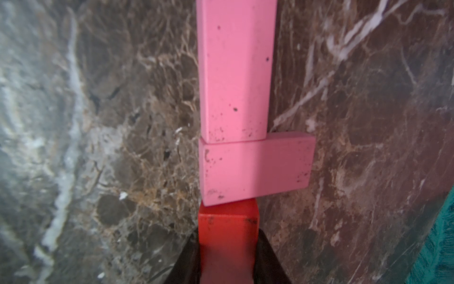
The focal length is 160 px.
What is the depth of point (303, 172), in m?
0.088
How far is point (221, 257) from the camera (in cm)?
7.9
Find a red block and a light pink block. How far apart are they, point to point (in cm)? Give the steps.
Red block: at (228, 220), depth ≈ 7.5 cm
Light pink block: at (255, 166), depth ≈ 7.9 cm
Offset in the image plane ≈ 2.7 cm
Depth offset = 7.9 − 7.5 = 0.4 cm
Distance = √(offset in the image plane² + depth offset²) = √(2.7² + 0.4²) = 2.7 cm
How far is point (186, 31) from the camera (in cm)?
6.7
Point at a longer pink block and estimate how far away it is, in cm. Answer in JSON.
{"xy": [235, 71], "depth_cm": 6.4}
